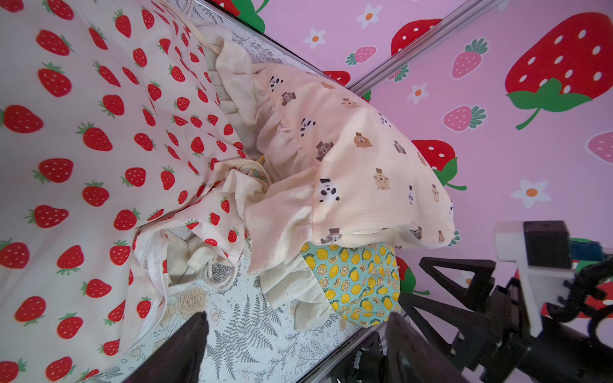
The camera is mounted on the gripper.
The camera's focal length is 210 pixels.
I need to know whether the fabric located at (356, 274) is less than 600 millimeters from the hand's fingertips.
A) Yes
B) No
A)

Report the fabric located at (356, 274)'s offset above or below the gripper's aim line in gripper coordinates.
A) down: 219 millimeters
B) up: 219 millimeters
A)

